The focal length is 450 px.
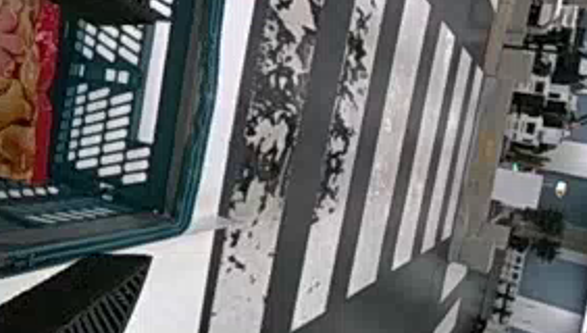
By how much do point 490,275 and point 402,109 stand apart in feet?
34.79

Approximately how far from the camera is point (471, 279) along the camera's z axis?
8.88 metres

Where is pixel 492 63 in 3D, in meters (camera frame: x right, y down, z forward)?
(2.644, -1.372, 5.809)

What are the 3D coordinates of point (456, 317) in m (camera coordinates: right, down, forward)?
(2.945, 2.712, 8.148)

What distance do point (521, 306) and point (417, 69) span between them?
13030mm

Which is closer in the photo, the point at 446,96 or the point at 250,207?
the point at 250,207

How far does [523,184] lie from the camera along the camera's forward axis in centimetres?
790.2

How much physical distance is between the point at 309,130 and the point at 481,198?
5.40 meters

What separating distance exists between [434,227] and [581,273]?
35.539 feet

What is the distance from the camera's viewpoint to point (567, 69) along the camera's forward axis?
849.6cm

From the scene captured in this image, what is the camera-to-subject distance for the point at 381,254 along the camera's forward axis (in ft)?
12.00

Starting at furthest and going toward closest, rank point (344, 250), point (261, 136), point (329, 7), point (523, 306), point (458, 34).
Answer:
point (523, 306)
point (458, 34)
point (344, 250)
point (329, 7)
point (261, 136)

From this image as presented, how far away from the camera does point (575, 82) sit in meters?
8.68

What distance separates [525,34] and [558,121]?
10.853 ft

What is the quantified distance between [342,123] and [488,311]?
12269 millimetres

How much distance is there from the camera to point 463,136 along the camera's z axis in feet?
18.03

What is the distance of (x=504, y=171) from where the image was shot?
7860 millimetres

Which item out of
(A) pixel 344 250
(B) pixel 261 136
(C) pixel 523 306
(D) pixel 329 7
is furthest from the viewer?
(C) pixel 523 306

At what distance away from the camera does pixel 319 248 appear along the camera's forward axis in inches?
104.40

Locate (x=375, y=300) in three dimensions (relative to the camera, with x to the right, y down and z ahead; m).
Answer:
(0.683, 1.106, 3.773)

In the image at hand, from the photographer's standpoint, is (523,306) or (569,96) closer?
(569,96)

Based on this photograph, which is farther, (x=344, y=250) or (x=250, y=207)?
(x=344, y=250)

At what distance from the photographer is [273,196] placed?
211.0cm
